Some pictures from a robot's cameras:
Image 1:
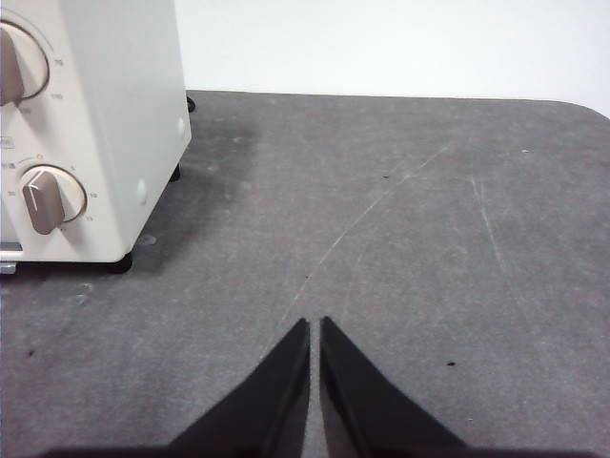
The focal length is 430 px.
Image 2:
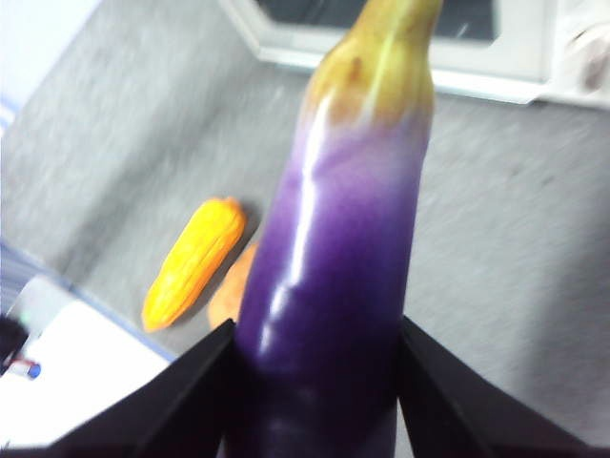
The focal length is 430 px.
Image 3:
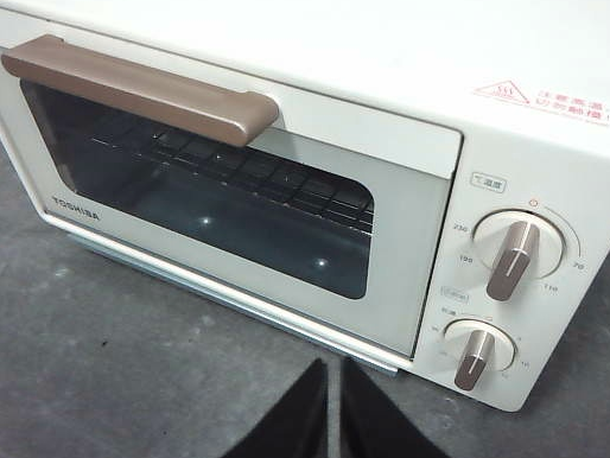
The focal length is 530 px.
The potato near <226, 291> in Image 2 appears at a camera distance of 342 mm.
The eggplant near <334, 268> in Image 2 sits 93 mm from the camera.
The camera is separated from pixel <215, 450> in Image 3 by 312 mm.
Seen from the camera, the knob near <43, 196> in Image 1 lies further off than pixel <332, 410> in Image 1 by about 143 mm.
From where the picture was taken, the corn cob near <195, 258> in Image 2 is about 389 mm away.
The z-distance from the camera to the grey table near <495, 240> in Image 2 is 327 mm.
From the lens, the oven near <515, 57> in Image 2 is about 308 mm away.
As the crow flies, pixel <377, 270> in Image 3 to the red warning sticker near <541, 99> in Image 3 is 116 mm.
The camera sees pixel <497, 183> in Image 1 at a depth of 458 mm.
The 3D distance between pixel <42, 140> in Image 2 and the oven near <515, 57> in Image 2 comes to 644 mm.
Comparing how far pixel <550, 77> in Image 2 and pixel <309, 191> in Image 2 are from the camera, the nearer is pixel <309, 191> in Image 2.
